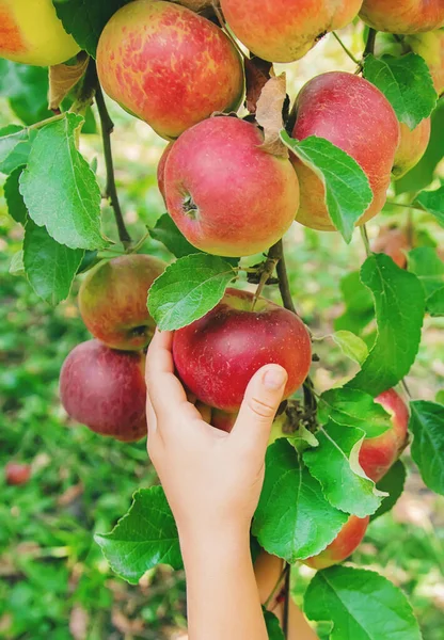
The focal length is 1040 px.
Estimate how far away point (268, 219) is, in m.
0.460
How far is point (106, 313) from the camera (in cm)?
63.0
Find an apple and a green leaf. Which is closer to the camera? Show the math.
Apple: pixel (351, 133), depth ≈ 47.5 cm
Green leaf: pixel (391, 324), depth ≈ 58.2 cm
Compare the depths: 47.5 < 58.2
Closer to the camera: apple
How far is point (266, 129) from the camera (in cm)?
46.0
